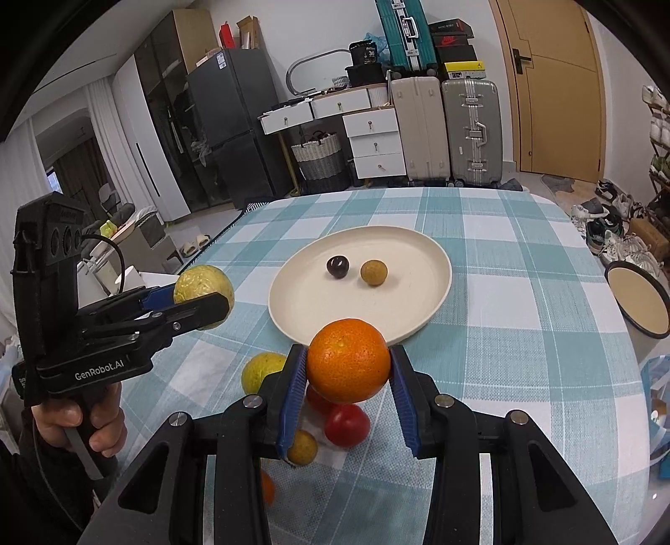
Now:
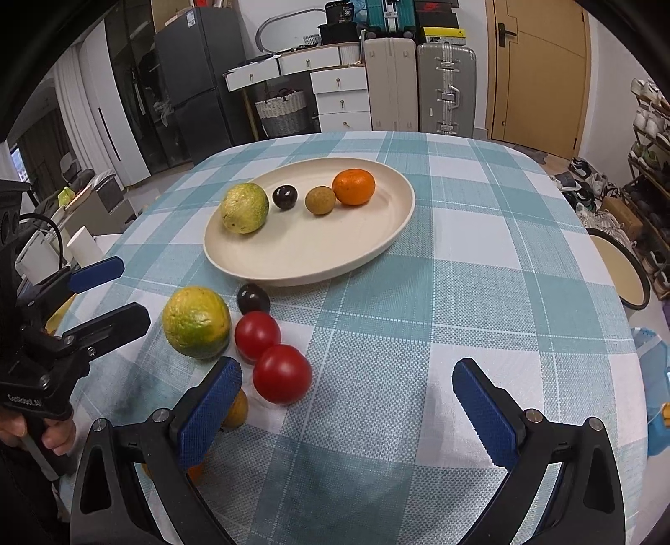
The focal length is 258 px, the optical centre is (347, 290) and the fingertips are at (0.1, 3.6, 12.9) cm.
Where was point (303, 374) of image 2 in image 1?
[363, 424]
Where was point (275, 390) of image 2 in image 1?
[340, 437]
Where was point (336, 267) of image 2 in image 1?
[390, 339]
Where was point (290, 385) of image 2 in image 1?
[352, 433]
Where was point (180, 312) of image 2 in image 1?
[258, 371]
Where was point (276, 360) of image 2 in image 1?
[345, 415]
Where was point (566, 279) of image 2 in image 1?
[581, 333]
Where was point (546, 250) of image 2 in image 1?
[565, 305]
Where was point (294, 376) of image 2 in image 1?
[358, 427]
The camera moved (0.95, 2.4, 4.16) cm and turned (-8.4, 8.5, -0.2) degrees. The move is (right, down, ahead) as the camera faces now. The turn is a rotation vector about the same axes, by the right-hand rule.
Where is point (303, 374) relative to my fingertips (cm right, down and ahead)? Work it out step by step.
Match in image 1: (363, 424)
Lens distortion: too large to triangulate
Depth by eye ≈ 12.2 cm
Right of the camera ≈ -2.2 cm
Down from the camera ≈ 4.2 cm
From the fingertips = (right, down, depth) - fingertips = (-2.2, 4.2, 12.2) - (0.1, 3.6, 12.9) = (-2.3, 0.6, -0.7) cm
Between the fingers? maybe
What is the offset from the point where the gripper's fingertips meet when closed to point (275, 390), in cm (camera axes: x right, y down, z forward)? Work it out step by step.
Match in image 1: (340, 437)
Lens distortion: too large to triangulate
Depth by eye ≈ 11.6 cm
Right of the camera ≈ -3.5 cm
Down from the camera ≈ 4.9 cm
From the fingertips = (right, down, depth) - fingertips = (-3.5, 4.9, 11.6) - (0.1, 3.6, 12.9) = (-3.6, 1.3, -1.3) cm
Between the fingers? maybe
